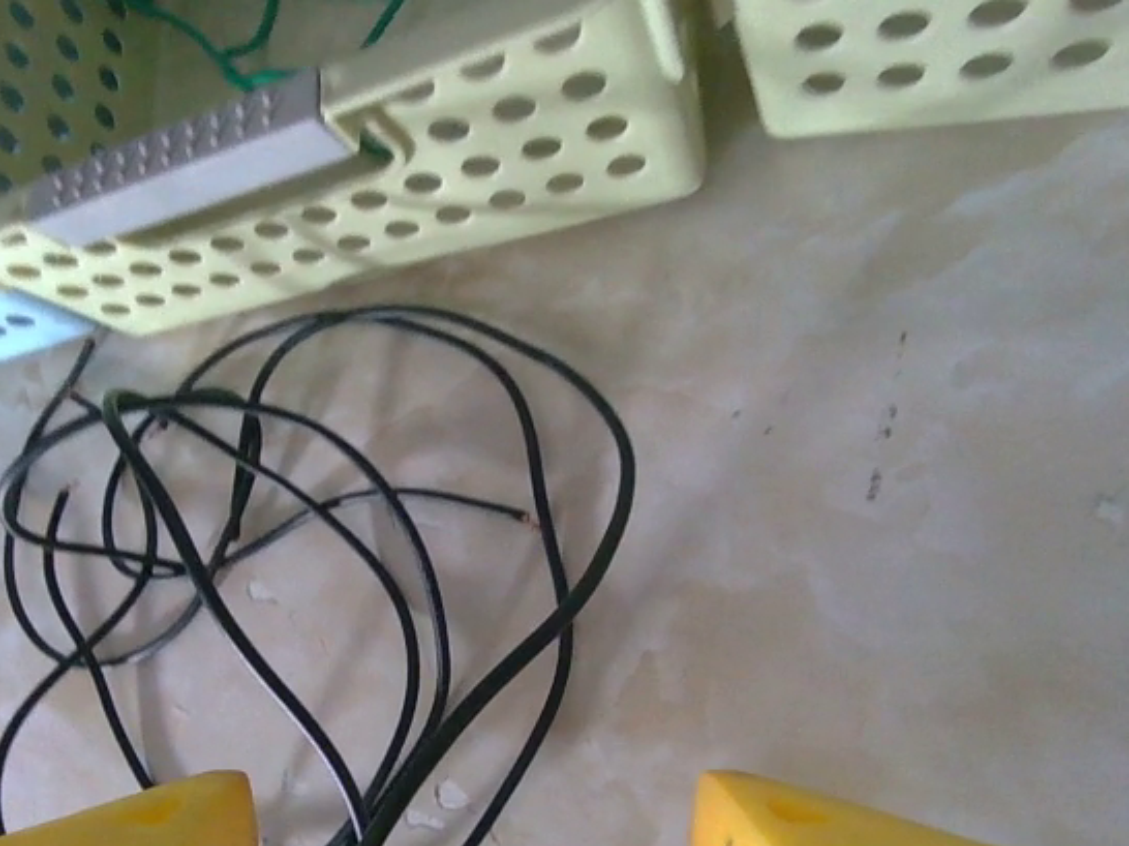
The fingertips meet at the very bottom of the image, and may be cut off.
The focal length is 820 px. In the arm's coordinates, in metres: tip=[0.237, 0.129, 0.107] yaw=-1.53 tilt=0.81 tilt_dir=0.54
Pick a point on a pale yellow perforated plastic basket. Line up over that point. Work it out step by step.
Pale yellow perforated plastic basket: pixel (534, 114)
Spot straight below the gripper: (670, 760)
Error right in the image ≈ -0.006 m
Error up in the image ≈ 0.124 m
Image right, in the arm's axes = (cos(yaw), sin(yaw)) = (cos(-1.53), sin(-1.53)) = (0.041, -0.999)
Image up, in the arm's axes = (-sin(yaw), cos(yaw)) = (0.999, 0.041)
Move = error right × image right + error up × image up = -0.006 × (0.041, -0.999) + 0.124 × (0.999, 0.041) = (0.124, 0.011) m
Target = tip + move = (0.237, 0.129) + (0.124, 0.011) = (0.361, 0.140) m
Length of the move = √(0.124² + 0.011²) = 0.124 m
Already lined up (within 0.02 m)? 0.124 ≥ 0.02, so no
